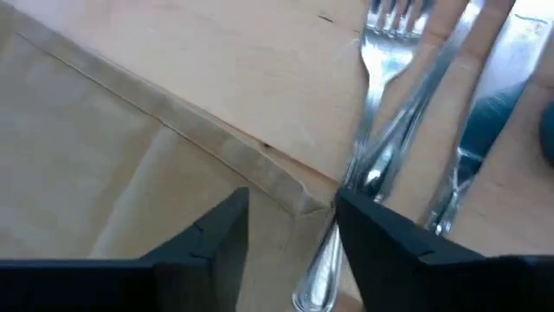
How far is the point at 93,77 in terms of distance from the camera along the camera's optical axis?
0.549ft

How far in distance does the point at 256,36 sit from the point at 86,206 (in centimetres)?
13.8

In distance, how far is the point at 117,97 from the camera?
16.4cm

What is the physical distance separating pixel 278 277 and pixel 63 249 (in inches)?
5.03

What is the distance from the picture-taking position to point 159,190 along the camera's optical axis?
0.516 ft

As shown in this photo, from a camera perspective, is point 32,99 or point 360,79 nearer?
point 360,79

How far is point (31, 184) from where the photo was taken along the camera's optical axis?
6.68 inches

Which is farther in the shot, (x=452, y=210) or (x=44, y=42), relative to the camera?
(x=44, y=42)

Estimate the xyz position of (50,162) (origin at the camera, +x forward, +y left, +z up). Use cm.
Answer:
(16.9, 13.7, -0.4)

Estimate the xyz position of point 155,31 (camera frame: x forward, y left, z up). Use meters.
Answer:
(0.163, 0.071, 0.072)

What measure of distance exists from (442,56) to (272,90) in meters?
0.09

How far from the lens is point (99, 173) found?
0.536 ft

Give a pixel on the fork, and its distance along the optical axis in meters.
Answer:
[379,82], 0.142 meters

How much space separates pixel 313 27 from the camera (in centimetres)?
14.9

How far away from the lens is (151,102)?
161 mm

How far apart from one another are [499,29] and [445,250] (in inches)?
5.07

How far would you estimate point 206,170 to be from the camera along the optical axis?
0.15 meters
